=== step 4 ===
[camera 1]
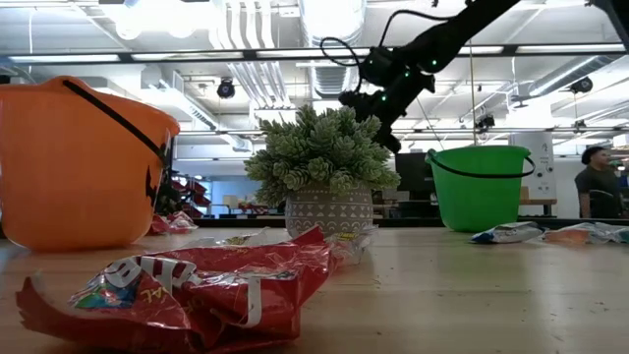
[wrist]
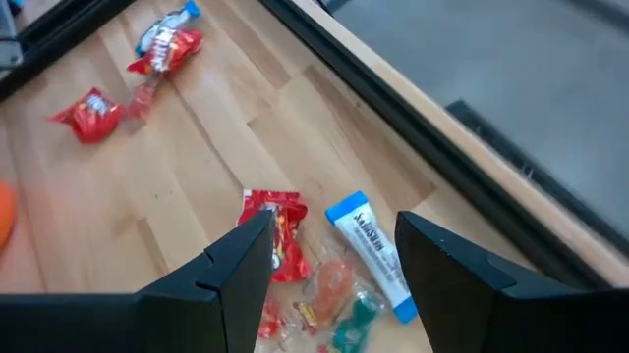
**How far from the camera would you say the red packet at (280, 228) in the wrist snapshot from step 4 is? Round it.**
~24 cm.

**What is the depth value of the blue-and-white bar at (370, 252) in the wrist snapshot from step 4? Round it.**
~23 cm.

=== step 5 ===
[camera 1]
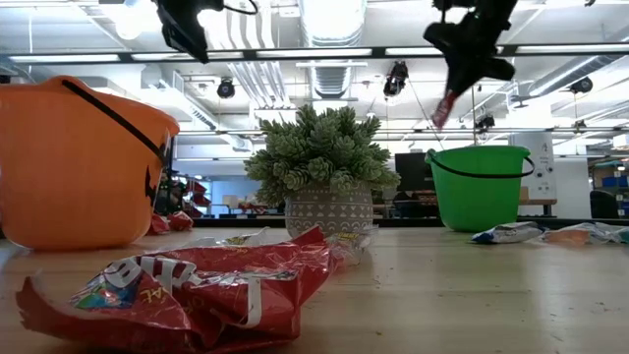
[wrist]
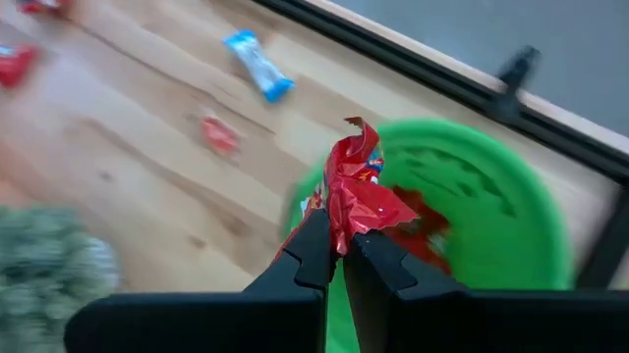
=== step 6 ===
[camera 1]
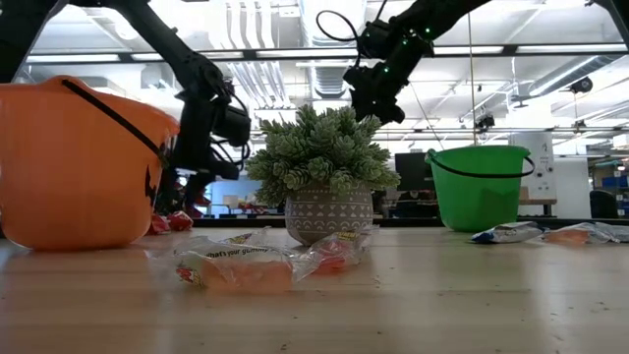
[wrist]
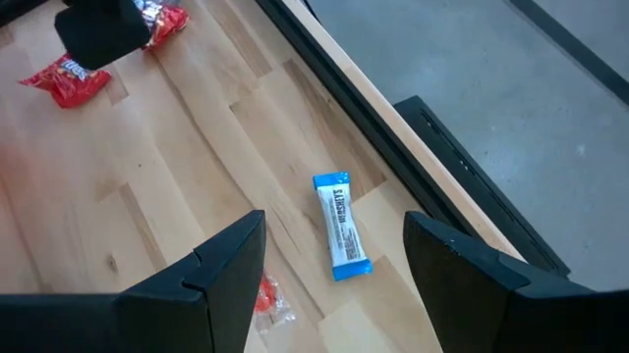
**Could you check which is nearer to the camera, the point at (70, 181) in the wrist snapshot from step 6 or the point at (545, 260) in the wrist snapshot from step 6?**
The point at (70, 181) in the wrist snapshot from step 6.

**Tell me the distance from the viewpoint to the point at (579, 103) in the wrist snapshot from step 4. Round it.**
~106 cm.

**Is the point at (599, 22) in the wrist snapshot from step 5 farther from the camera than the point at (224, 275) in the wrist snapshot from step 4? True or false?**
True.

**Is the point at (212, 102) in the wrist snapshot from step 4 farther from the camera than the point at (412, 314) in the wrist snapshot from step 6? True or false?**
True.

